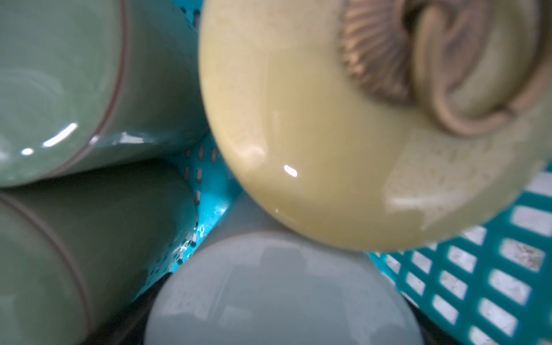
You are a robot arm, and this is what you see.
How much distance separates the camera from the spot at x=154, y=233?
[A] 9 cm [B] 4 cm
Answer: A
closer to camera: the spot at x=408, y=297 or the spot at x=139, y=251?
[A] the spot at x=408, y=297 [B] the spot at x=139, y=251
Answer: B
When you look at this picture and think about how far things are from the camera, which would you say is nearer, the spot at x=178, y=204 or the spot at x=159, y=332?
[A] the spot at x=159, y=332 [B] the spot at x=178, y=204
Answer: A
